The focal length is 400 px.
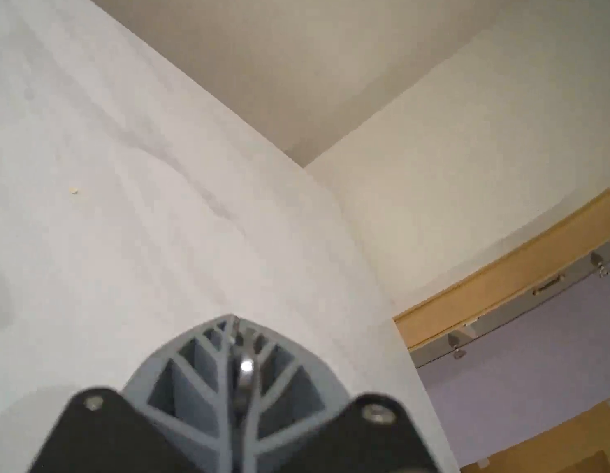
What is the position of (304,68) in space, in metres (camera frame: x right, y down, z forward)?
(0.010, -0.458, 1.073)

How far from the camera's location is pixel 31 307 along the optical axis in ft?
0.798

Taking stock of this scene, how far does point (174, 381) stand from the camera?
0.094m

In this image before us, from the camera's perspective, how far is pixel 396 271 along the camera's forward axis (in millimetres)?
1118

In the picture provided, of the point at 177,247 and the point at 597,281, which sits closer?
the point at 177,247

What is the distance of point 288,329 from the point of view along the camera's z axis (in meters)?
0.536

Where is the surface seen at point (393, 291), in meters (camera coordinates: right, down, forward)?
(0.241, 0.149, 1.107)

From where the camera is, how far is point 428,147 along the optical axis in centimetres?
116.9

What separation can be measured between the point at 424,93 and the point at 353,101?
21.5cm

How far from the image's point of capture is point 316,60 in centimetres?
106.5

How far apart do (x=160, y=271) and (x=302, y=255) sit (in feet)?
1.228

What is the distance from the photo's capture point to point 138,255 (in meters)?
0.365

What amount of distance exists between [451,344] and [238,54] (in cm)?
158.6

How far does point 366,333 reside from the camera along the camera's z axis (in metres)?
0.773

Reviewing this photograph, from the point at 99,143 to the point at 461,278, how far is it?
993mm

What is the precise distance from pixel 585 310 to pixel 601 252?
256 millimetres

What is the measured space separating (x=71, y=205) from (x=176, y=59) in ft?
2.370

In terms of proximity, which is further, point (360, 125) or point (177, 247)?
point (360, 125)

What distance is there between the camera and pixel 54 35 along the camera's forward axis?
0.446 m

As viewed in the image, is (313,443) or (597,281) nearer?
(313,443)

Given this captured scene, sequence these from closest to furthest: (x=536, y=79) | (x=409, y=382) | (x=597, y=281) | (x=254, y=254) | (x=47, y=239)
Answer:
1. (x=47, y=239)
2. (x=254, y=254)
3. (x=409, y=382)
4. (x=536, y=79)
5. (x=597, y=281)

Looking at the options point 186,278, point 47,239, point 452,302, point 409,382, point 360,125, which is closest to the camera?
point 47,239

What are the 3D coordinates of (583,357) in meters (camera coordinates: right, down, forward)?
(1.221, 0.527, 1.720)
